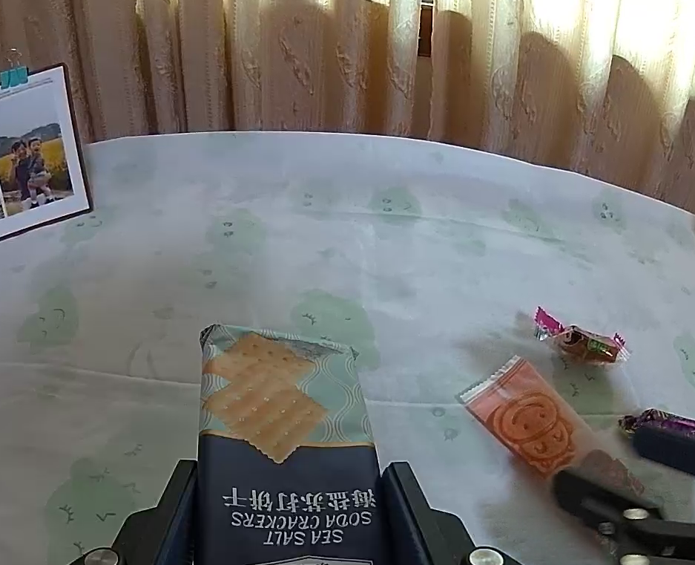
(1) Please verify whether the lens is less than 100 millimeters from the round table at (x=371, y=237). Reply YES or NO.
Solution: NO
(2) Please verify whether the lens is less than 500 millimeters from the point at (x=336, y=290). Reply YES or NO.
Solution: YES
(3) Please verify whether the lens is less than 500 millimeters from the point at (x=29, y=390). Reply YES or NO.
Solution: YES
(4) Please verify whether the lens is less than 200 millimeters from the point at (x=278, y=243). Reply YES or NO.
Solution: NO
